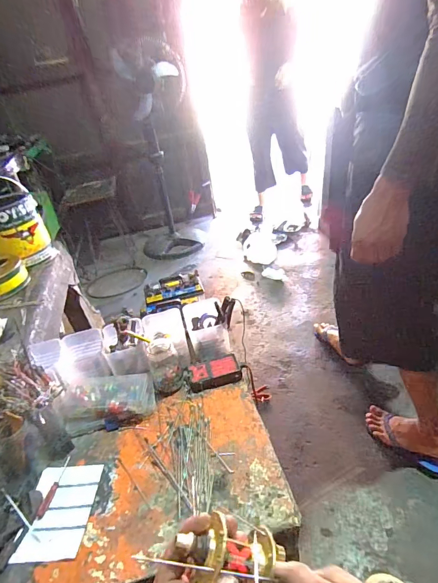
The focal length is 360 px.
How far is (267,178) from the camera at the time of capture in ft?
8.364

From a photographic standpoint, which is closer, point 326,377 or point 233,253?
point 326,377

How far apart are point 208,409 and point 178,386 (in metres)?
0.087

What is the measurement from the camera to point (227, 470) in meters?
0.588

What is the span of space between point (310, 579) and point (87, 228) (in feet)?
7.149

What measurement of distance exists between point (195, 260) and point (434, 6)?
1.816m

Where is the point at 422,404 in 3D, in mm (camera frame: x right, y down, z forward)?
(536, 299, 947)

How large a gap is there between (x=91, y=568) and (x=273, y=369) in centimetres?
96.8

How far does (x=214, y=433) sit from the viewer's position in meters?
0.647

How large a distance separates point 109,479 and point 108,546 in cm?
10.3

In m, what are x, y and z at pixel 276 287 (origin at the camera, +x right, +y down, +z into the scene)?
(0.297, -0.022, 1.858)

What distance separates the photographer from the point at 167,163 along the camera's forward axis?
217.5cm

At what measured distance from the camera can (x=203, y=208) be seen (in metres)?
2.615

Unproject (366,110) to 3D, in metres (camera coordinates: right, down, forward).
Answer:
(0.289, -0.353, 0.702)

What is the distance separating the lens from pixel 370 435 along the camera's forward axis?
3.564ft

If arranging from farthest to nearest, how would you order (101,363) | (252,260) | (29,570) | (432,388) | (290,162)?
(290,162), (252,260), (432,388), (101,363), (29,570)

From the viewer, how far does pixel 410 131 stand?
1.878ft

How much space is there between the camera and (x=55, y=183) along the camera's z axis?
6.644 feet

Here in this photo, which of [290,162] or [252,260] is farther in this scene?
[290,162]

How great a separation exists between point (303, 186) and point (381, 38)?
2.210 m

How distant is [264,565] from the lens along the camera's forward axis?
0.342 metres

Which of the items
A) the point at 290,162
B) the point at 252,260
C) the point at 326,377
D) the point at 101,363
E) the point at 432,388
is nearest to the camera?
the point at 101,363

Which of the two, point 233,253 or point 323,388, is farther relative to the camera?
point 233,253
